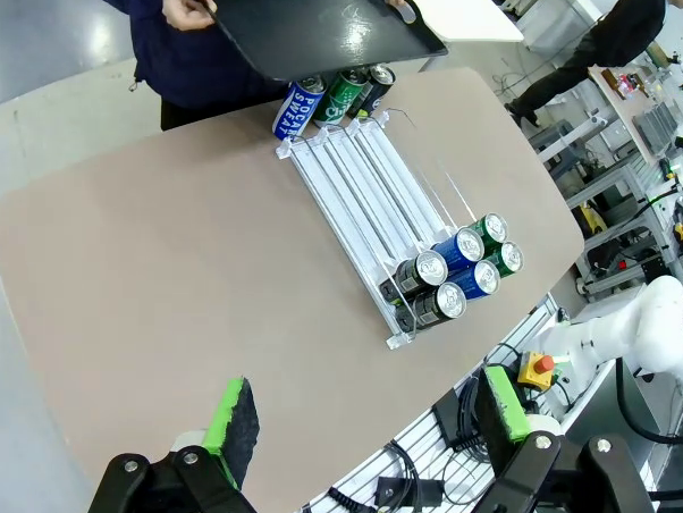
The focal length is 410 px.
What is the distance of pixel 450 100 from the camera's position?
0.932m

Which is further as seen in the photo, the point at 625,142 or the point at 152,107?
the point at 625,142

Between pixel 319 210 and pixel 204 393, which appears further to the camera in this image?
pixel 319 210

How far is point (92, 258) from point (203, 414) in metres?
0.261

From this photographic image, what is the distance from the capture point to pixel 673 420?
8.673 feet

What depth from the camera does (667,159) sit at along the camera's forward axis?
2.057 meters

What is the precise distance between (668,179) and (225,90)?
9.128ft

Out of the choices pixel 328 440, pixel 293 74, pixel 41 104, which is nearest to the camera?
pixel 293 74

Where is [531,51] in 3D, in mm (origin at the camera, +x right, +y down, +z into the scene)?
(1880, -2031, 3416)

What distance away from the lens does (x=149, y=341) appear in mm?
492

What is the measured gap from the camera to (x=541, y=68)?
3.361 meters

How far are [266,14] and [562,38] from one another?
3.878 metres

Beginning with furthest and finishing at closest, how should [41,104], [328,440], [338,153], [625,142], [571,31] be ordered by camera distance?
[625,142], [571,31], [41,104], [338,153], [328,440]

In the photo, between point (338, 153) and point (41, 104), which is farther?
point (41, 104)

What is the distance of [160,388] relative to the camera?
47.8 cm

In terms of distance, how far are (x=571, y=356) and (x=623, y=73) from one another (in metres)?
2.177

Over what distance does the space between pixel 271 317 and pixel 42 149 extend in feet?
4.604

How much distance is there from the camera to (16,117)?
1.270 m

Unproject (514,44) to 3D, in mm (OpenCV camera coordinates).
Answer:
(1640, -2009, 3300)

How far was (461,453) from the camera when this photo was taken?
78.2cm

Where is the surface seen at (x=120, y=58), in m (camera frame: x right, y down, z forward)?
(-1.022, -0.931, 1.568)

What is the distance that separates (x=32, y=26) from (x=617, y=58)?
3150 mm

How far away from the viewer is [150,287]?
0.516 m
